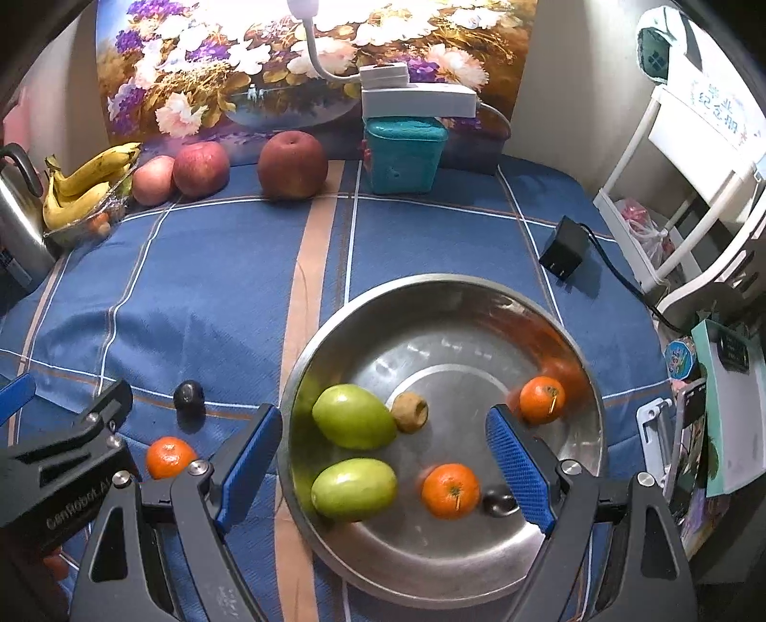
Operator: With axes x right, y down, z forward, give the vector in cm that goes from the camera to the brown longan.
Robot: [1.8, 5.2, 17.9]
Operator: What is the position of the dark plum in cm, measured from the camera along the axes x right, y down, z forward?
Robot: [7.6, 11.2, 15.7]
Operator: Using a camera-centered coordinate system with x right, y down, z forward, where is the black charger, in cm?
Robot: [18.5, -7.6, 25.0]
